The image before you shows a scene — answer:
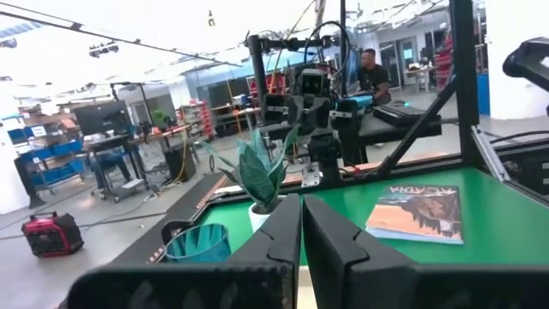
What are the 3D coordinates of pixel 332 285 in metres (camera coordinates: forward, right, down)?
(0.070, 0.014, 0.032)

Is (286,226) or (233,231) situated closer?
(286,226)

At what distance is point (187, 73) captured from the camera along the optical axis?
6.123 metres

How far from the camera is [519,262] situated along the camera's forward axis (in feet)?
1.369

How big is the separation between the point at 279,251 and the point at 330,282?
1.9 cm

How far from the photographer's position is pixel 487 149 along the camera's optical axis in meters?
0.725

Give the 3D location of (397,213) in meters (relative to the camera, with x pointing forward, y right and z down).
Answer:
(0.616, 0.268, 0.123)

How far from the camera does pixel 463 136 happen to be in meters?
0.778

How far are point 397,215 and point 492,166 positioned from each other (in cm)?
31.7

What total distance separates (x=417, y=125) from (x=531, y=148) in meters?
0.316

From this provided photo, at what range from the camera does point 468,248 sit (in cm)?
47.1

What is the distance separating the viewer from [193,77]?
242.33 inches

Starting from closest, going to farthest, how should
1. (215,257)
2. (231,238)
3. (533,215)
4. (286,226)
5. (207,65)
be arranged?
(286,226) → (215,257) → (533,215) → (231,238) → (207,65)

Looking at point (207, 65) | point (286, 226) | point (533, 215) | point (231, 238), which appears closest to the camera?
point (286, 226)

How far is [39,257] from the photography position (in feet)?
12.168

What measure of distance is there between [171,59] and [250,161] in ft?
20.507

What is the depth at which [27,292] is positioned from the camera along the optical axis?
293.6 cm

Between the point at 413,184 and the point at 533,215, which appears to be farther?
the point at 413,184

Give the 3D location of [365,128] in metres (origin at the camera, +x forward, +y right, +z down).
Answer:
(1.316, 0.422, -0.140)

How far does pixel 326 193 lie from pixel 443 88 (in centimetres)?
43.9

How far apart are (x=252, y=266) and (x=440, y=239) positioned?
0.569 m

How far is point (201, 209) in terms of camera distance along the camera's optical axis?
892 mm

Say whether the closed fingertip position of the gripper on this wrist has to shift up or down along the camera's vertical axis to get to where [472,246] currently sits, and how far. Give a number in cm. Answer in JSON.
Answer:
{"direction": "down", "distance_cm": 13.4}

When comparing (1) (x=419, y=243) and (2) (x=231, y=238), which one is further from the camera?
(2) (x=231, y=238)

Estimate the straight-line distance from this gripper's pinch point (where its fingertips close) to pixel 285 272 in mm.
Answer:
75

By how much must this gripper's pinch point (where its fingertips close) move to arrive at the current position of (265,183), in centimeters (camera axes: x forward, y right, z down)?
(46.2, -3.3, 3.3)

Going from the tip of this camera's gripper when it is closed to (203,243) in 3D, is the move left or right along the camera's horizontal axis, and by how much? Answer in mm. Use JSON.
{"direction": "left", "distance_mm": 133}
